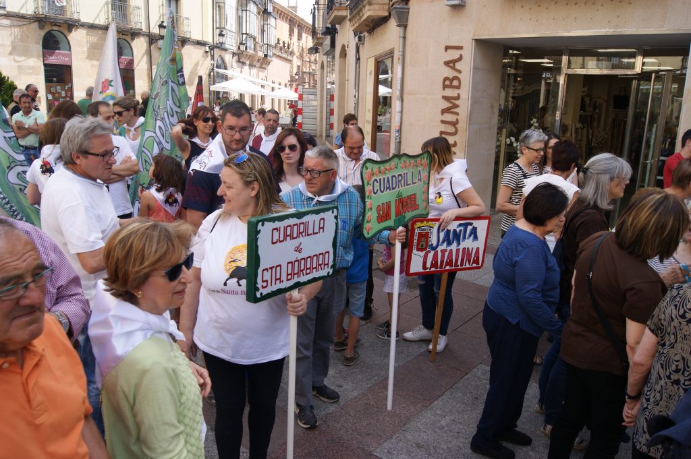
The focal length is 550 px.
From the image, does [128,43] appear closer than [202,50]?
Yes

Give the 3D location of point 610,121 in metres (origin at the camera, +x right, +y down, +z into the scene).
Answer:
(4.82, -1.96, 9.95)

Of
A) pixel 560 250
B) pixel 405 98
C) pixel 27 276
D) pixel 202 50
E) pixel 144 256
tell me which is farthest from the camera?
pixel 202 50

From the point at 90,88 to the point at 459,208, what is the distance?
34.3ft

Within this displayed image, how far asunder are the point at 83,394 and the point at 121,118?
582 centimetres

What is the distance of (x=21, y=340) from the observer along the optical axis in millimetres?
1508

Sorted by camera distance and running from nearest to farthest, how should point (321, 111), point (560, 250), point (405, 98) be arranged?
point (560, 250) → point (405, 98) → point (321, 111)

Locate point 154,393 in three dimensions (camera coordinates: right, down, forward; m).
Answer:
(-0.62, 0.53, 1.78)

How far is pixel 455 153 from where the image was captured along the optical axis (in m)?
9.45

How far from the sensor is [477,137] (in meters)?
9.53

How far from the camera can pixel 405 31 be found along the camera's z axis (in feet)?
33.1

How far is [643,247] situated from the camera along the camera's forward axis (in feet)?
8.61

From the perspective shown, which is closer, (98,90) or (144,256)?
(144,256)

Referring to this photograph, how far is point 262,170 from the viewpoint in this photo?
2828mm

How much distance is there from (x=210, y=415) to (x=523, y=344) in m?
2.18

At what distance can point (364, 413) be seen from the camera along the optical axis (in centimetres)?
392

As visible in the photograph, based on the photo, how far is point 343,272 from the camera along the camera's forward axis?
154 inches

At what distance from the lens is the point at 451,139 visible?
9.55 metres

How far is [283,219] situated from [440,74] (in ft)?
25.4

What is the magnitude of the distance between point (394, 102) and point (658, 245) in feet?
28.1

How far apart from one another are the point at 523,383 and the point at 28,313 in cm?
284

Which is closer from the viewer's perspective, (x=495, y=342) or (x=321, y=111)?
(x=495, y=342)

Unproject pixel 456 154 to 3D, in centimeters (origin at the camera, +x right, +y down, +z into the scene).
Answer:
(193, -131, 951)
